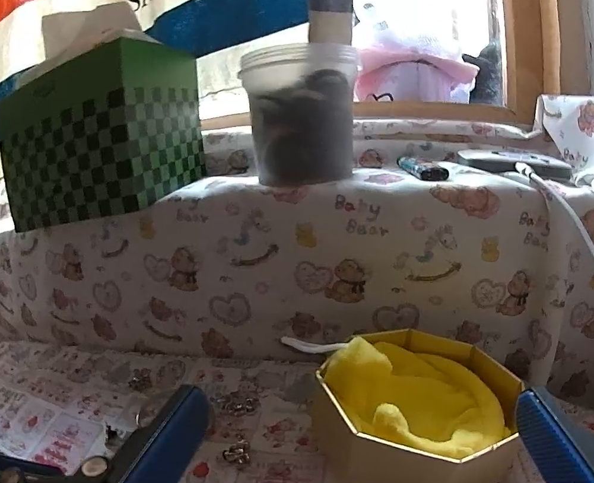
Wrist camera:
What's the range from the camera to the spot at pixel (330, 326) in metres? Somewhere near 0.275 meters.
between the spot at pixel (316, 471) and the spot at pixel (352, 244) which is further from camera The spot at pixel (352, 244), it's more distant.
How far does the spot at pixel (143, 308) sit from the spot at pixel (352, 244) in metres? Estimated: 0.196 meters.
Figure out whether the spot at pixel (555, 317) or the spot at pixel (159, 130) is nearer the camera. The spot at pixel (555, 317), I think.
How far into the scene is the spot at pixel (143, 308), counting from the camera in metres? 0.306 meters or so.
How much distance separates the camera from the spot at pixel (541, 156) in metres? It's about 0.261 meters away.
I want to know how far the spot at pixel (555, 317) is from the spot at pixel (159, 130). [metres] About 0.338 meters apart.
